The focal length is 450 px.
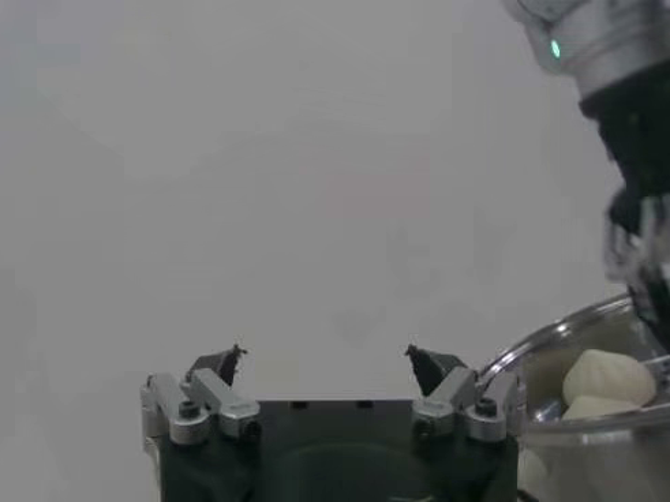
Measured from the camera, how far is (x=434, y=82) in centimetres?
70.3

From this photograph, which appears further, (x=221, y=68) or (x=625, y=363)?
(x=221, y=68)

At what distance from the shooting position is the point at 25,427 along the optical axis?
1.971 ft

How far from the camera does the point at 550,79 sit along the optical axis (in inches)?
28.14

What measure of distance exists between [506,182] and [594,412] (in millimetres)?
411

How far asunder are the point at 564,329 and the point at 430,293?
19.1 centimetres

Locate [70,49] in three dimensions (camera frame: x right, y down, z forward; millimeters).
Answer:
(-404, -307, 652)

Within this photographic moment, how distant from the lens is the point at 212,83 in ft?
2.207

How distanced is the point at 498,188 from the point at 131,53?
595 mm

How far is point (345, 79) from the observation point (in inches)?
27.28

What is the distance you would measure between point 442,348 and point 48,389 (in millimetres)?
573

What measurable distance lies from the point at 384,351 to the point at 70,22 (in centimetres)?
68.9

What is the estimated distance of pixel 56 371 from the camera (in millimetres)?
612

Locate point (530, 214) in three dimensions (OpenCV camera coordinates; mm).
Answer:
(289, -54, 690)

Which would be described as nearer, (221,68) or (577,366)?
(577,366)

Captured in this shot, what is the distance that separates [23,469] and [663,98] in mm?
817

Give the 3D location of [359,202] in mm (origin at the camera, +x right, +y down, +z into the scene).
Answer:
(35, -72, 677)

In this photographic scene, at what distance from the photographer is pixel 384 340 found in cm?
66.2

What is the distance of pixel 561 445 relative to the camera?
1.019 ft

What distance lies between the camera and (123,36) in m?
0.665
